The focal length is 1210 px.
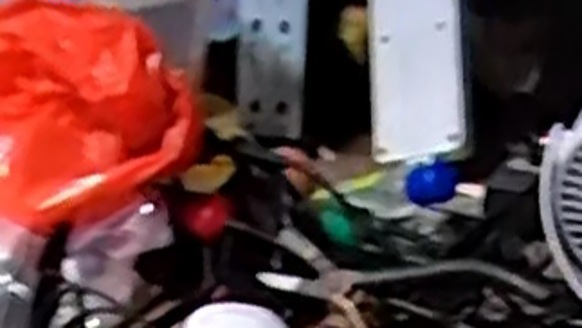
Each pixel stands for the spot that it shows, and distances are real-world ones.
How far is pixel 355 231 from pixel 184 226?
10.1cm

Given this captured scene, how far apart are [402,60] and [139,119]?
391 mm

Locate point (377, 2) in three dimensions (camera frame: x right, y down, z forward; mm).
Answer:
(73, -135, 1031)

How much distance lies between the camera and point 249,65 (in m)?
0.916

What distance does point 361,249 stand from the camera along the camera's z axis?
0.702 meters

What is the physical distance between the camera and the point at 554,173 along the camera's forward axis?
0.629 metres

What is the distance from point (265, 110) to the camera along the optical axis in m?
0.953

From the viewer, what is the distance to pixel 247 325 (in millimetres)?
592

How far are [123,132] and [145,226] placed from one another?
51 mm

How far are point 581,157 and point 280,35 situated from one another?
1.271 ft

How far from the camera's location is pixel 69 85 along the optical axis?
25.24 inches

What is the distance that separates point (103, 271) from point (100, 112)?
88mm

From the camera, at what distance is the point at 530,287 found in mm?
588

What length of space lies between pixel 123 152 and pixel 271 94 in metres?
0.284

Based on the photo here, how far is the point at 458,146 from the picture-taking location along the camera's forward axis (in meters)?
0.932

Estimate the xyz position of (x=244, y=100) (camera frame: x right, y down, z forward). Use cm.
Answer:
(-3.7, -5.0, 95.8)

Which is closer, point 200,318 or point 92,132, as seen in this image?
point 200,318

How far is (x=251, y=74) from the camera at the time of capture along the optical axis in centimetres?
92.8

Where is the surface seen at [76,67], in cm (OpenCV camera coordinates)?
(-11.1, -5.0, 63.6)
